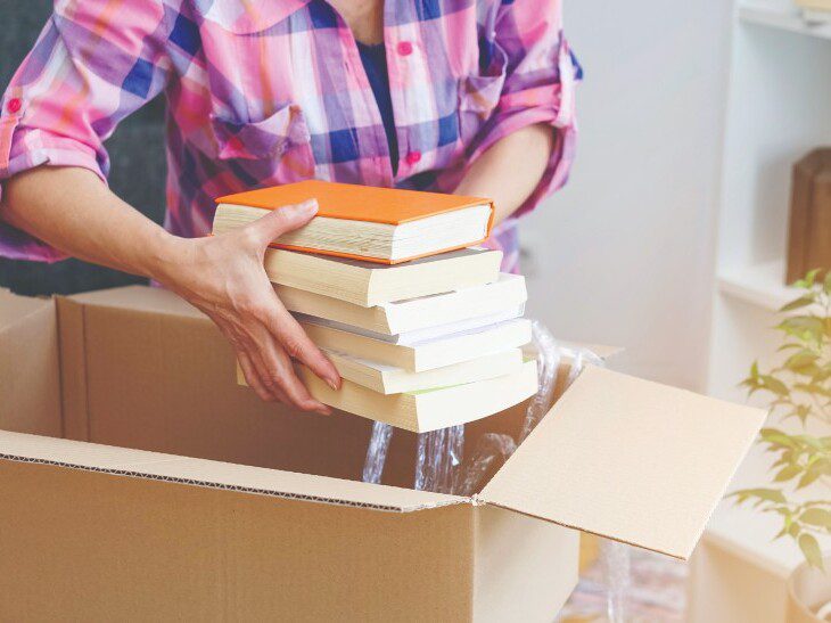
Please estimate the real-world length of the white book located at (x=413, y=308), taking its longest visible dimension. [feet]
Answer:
0.6
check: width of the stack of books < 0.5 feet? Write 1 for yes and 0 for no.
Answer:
0
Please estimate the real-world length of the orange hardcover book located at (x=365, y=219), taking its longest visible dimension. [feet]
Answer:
0.7
